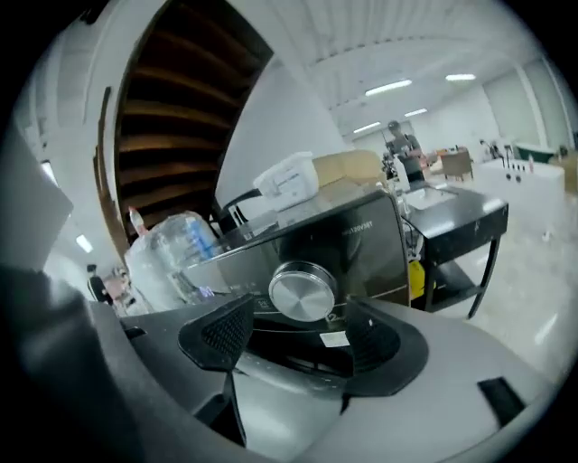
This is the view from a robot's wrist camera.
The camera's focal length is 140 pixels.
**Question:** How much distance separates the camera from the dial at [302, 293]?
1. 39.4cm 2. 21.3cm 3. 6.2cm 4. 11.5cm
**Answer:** 4.

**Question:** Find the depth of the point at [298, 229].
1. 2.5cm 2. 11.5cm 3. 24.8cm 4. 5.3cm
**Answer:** 2.

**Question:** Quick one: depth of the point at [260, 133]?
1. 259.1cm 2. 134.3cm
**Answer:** 2.

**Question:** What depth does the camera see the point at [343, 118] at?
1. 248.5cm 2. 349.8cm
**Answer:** 2.

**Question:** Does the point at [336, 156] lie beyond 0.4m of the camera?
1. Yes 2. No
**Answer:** 1.

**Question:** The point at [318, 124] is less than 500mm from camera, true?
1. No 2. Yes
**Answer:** 1.

